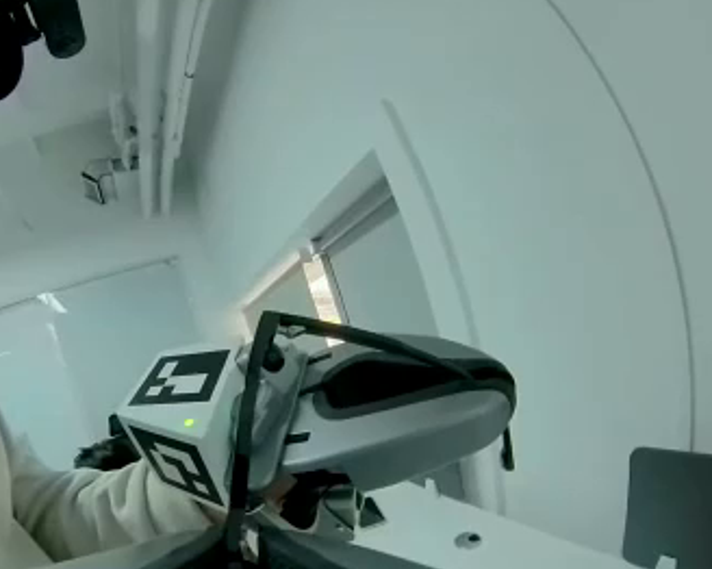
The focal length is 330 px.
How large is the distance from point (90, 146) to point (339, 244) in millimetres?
2523

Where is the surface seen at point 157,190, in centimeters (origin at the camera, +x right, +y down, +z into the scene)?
(-151.9, -84.5, 233.0)

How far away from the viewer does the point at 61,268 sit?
194.4 cm

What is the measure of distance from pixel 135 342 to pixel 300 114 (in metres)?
2.070

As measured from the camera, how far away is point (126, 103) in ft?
5.880

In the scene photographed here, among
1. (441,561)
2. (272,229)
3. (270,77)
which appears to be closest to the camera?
(441,561)

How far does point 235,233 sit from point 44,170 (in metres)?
1.945

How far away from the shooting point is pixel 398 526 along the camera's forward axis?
0.764 metres

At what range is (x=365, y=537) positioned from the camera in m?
0.736

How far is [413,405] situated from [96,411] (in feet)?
8.976

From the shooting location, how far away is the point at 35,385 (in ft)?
5.234

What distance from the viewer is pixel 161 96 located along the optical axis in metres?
1.629

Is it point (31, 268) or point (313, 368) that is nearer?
point (313, 368)

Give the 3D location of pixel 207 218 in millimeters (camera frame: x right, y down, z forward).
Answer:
(-1172, -591, 2528)

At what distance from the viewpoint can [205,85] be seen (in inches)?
75.95

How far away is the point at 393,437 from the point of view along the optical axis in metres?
0.125

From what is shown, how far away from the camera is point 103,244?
2192mm

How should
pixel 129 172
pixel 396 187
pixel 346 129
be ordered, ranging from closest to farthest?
pixel 396 187 → pixel 346 129 → pixel 129 172

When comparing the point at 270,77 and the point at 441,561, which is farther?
the point at 270,77

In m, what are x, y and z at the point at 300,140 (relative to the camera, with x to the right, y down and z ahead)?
(-0.193, -0.581, 1.307)

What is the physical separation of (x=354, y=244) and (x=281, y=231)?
371 mm

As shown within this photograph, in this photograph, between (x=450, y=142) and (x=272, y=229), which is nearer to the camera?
(x=450, y=142)

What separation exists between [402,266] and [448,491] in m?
0.773
